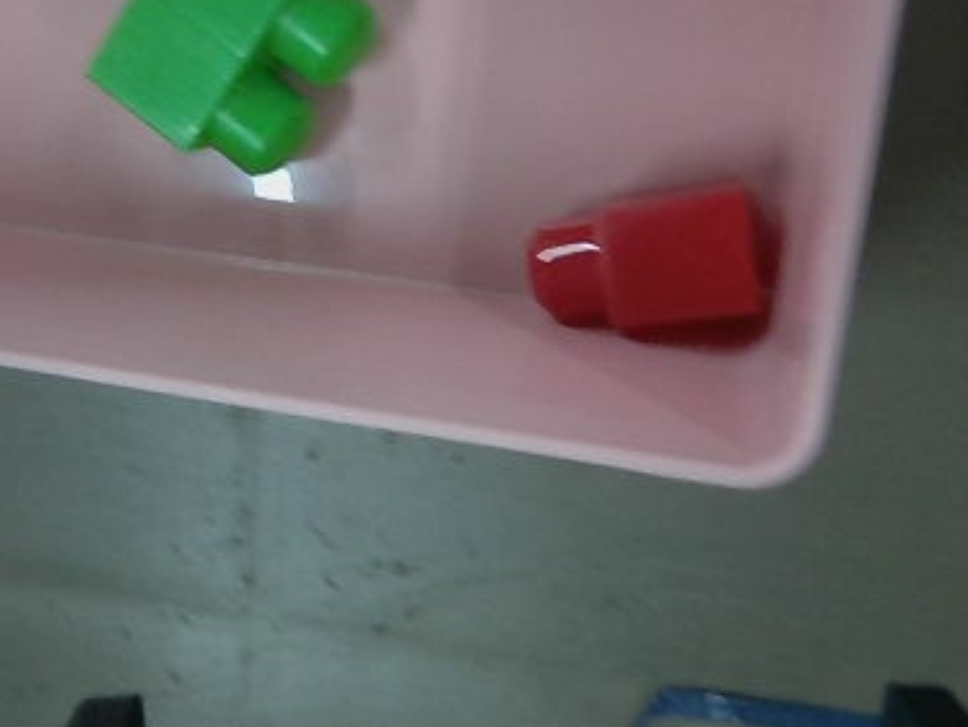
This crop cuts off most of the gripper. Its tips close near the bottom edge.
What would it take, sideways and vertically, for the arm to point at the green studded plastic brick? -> Adjust 6.0cm to the left and 11.4cm up.
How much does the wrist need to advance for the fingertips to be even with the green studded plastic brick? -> It's 18.3cm.
